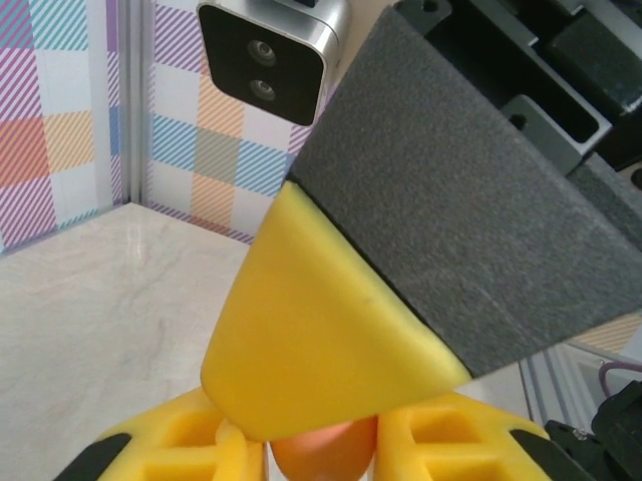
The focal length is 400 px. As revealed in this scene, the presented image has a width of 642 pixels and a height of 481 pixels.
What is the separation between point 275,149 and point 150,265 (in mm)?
277

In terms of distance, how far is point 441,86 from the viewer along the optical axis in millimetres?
54

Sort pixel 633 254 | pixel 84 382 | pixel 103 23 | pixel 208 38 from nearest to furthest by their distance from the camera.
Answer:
pixel 633 254 < pixel 208 38 < pixel 84 382 < pixel 103 23

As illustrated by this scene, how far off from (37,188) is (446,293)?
0.697m

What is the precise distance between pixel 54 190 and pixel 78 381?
363 mm

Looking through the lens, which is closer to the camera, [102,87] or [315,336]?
[315,336]

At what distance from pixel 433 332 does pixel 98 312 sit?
0.517 metres

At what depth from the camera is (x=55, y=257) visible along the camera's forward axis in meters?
0.551

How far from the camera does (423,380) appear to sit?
0.152 ft

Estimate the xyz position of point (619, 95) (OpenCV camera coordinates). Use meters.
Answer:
(0.051, -0.024, 0.065)

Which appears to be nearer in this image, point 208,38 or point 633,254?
point 633,254

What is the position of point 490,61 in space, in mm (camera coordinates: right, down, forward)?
(32, -34, 73)

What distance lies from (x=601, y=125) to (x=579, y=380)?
2.054 feet

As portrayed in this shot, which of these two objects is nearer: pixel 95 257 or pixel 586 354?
pixel 95 257

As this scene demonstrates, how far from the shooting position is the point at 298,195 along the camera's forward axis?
0.049 meters

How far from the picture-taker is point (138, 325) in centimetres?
47.2

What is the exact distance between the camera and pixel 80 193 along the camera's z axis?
67.0 cm

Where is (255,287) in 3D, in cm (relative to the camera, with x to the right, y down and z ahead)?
(-0.8, 0.6, 5.3)

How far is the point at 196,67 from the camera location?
662mm

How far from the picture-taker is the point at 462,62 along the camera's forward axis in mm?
72

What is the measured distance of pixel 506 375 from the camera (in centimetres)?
53.3

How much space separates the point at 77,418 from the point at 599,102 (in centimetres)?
43.4

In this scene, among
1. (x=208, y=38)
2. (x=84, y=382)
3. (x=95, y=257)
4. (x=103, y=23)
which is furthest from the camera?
(x=103, y=23)
